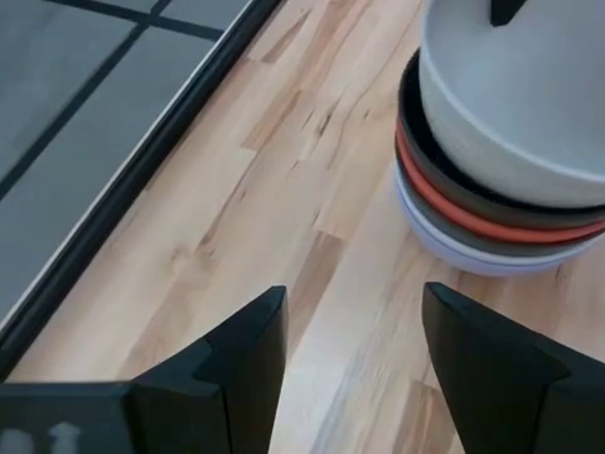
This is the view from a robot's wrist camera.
which one is more distant the point at (579,325) or the point at (281,228)
Answer in a sentence. Of the pair the point at (579,325) and the point at (281,228), the one farther out is the point at (281,228).
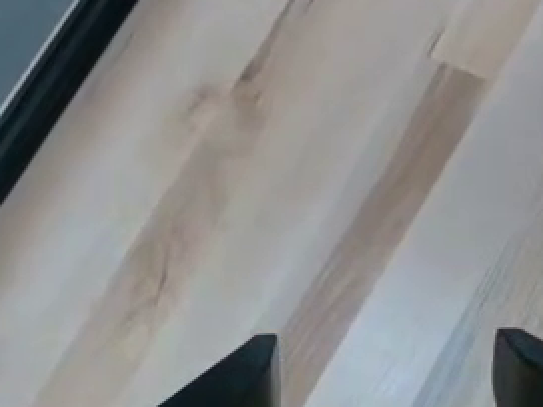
which one is more distant the point at (184,58) or the point at (242,402)
Answer in a sentence. Of the pair the point at (184,58) and the point at (242,402), the one farther out is the point at (184,58).
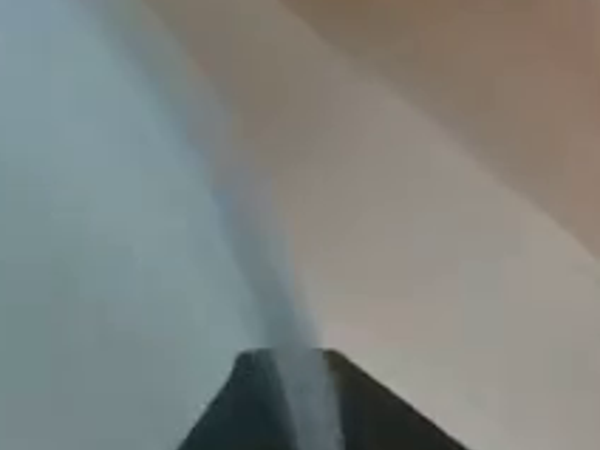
which one is more distant the point at (420,366) or the point at (7,199)
Answer in a sentence. Of the pair the point at (420,366) and the point at (7,199), the one farther out is the point at (420,366).
